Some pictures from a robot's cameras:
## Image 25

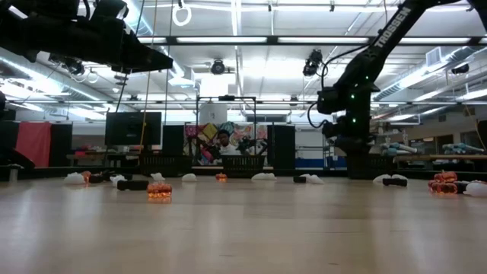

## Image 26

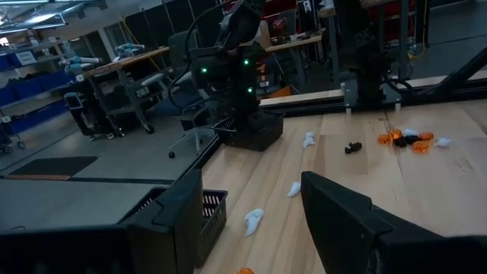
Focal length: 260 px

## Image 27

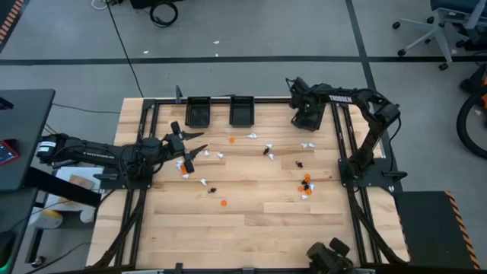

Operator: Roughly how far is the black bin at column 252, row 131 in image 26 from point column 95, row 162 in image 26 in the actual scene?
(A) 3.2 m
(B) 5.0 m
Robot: A
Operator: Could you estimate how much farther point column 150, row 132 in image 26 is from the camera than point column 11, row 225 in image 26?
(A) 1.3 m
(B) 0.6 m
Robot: A
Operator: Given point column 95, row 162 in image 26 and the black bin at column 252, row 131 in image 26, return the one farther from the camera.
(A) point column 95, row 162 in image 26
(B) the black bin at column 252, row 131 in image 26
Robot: A
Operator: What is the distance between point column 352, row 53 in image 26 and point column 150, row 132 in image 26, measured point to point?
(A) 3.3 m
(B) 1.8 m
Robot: A
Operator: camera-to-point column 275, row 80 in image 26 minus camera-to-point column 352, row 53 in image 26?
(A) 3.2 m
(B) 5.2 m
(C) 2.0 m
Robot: C
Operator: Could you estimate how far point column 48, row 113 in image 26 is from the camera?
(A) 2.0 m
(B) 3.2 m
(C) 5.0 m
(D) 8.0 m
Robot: C
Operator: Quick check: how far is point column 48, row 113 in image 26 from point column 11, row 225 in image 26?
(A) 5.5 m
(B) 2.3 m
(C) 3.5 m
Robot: C
